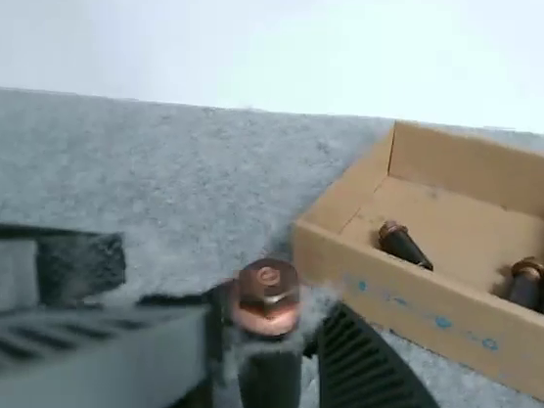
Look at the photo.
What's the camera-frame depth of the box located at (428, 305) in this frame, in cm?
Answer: 21.3
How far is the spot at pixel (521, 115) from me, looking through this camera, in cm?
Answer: 41.3
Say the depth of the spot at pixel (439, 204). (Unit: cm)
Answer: 33.2
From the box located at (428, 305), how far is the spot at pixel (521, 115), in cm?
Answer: 29.0
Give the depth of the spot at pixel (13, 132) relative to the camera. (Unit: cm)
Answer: 50.0
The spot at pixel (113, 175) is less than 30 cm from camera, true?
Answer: No.
